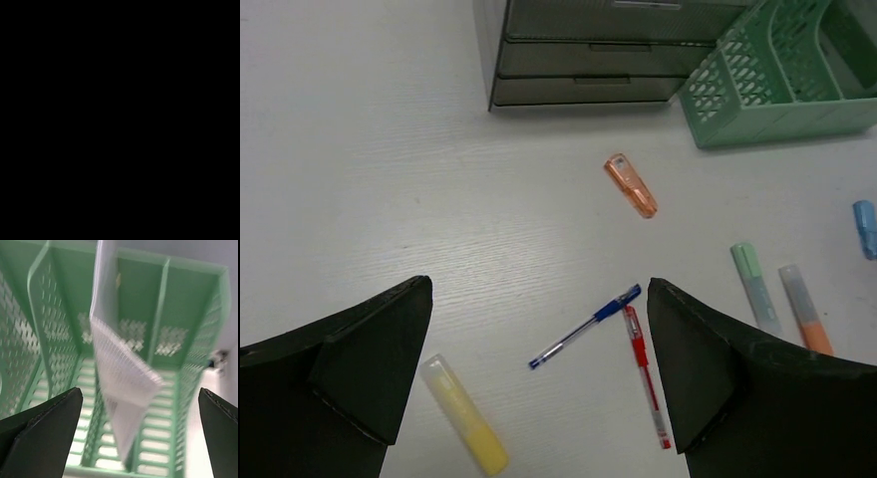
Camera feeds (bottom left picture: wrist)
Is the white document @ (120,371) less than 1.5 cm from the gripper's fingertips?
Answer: no
